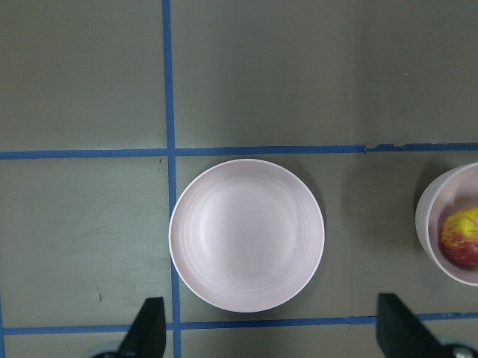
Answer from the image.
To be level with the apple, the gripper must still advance 0.258 metres.
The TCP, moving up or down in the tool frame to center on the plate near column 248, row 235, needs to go 0.050 metres down.
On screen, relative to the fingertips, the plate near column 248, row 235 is higher.
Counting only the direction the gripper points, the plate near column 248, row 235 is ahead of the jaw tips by 0.304 metres.
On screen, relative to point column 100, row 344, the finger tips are higher.
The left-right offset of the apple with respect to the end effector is 0.254 metres to the right.
